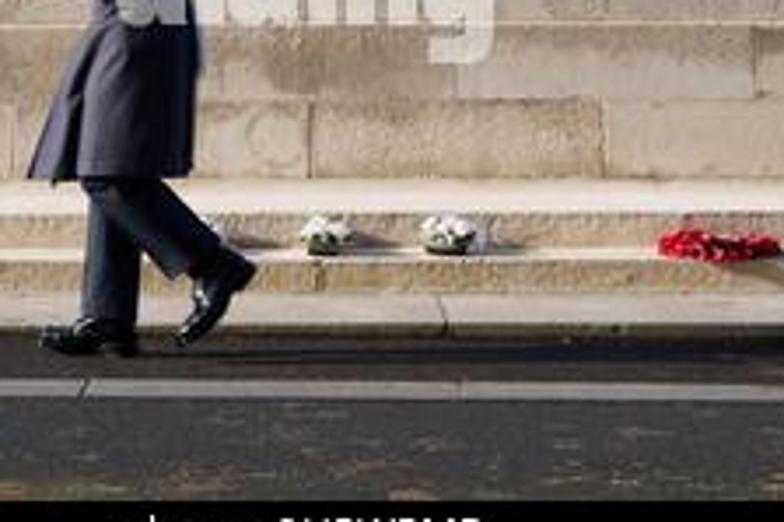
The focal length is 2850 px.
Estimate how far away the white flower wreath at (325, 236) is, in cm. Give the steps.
Opposite edges: (298, 235), (352, 235)
Physical span ≈ 25.8 cm
Span in pixels = 352 − 298 = 54 px
Depth = focal length × physical span / span in pixels = 2850 × 25.8 / 54 = 1361.7 cm
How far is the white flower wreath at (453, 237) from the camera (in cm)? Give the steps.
Opposite edges: (418, 235), (480, 235)
Physical span ≈ 29.3 cm
Span in pixels = 480 − 418 = 62 px
Depth = focal length × physical span / span in pixels = 2850 × 29.3 / 62 = 1346.9 cm
